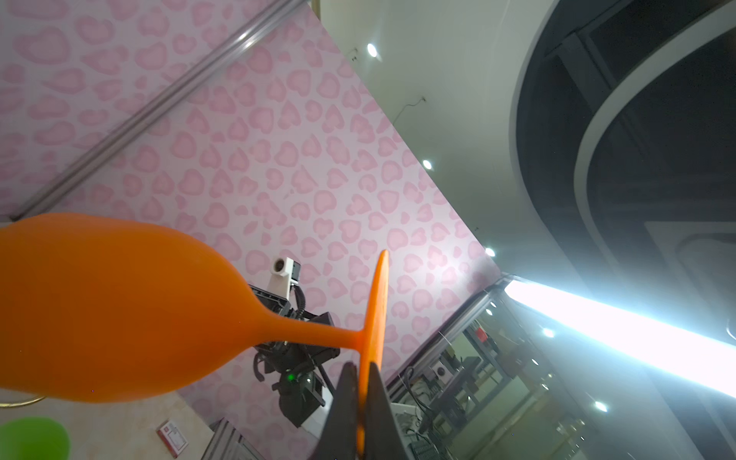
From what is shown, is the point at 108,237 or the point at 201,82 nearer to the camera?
the point at 108,237

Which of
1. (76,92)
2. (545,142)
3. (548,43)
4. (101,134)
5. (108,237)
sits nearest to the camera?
(108,237)

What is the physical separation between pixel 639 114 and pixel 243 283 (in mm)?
2447

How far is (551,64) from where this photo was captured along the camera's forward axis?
72.63 inches

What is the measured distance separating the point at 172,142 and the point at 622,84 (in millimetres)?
1891

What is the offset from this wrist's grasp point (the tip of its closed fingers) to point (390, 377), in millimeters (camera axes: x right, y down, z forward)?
(107, 394, 736)

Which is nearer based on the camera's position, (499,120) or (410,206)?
(410,206)

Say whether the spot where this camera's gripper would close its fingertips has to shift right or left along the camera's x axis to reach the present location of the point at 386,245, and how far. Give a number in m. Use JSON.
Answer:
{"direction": "right", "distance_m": 0.091}

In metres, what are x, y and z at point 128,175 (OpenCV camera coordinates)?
(-0.635, -0.141, 0.711)

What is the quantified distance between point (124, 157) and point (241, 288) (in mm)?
857

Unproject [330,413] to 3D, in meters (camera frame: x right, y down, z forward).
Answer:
(-0.007, 0.046, 0.069)

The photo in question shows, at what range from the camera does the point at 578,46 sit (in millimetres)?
1636

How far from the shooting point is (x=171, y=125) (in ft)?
2.359

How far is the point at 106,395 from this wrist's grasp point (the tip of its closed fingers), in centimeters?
9.9

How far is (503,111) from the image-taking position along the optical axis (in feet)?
6.049

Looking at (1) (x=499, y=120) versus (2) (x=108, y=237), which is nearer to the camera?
(2) (x=108, y=237)

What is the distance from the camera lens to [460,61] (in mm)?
1853

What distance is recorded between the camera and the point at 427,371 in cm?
81.2

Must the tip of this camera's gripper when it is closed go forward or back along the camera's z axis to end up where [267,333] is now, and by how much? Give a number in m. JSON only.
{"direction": "forward", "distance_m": 0.019}

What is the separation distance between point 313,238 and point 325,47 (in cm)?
53.8

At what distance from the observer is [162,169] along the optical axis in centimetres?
72.3

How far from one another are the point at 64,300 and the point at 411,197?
2.632 ft

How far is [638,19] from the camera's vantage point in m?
1.549

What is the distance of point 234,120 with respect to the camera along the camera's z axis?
74.4 cm

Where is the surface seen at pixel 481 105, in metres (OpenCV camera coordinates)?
(0.945, -0.889, 1.969)

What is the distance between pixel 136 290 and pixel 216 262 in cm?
3.0

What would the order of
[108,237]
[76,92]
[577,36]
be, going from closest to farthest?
1. [108,237]
2. [76,92]
3. [577,36]
